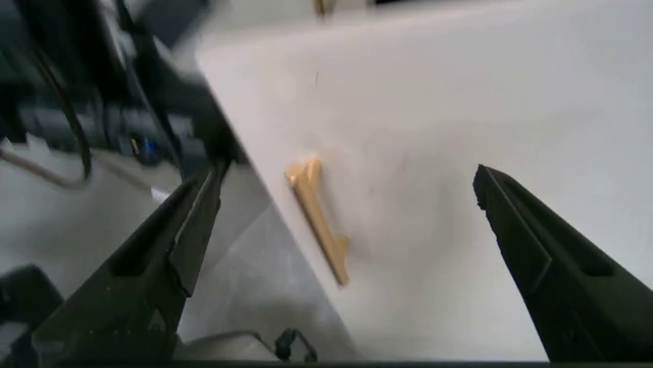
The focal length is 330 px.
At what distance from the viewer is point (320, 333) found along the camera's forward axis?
79.9 centimetres

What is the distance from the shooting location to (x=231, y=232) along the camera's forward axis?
0.96m

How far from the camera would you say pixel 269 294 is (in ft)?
2.89

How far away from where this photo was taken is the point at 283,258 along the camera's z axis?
928mm

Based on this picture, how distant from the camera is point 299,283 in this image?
0.88 m

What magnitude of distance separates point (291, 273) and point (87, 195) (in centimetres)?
50.3

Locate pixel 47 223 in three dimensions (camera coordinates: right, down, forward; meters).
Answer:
(-0.514, 0.073, 0.605)

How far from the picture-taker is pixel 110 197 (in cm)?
67.0

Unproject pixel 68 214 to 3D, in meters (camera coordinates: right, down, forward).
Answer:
(-0.491, 0.058, 0.627)

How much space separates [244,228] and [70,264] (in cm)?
43.2

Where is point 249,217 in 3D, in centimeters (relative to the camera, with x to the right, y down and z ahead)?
(-22.9, 10.0, 99.7)

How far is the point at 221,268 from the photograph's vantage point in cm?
94.9

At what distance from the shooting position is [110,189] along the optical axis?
2.176ft

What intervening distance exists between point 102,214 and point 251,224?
0.41 metres

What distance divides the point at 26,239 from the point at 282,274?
54.4 cm

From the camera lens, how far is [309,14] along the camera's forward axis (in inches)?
15.64
